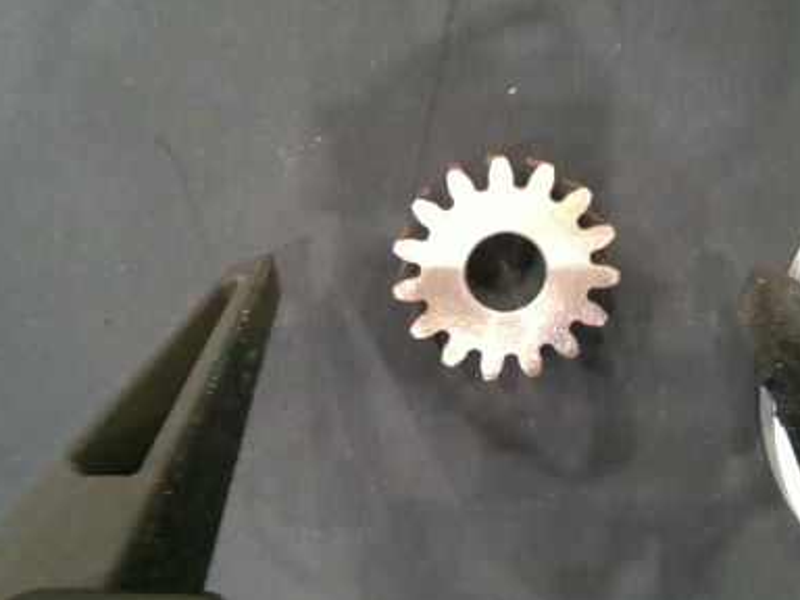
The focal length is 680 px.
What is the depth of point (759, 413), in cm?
16.1
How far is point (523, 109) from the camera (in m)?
0.143
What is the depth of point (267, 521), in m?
0.167
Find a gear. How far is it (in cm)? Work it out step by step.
Pixel: (507, 230)
Opposite edges: (506, 159), (506, 355)
Size in the image = 355 - 159 = 196 px
Actual size ≈ 3.8 cm
Distance = focal length × actual size / size in the image = 680 × 3.8 / 196 = 13.2 cm
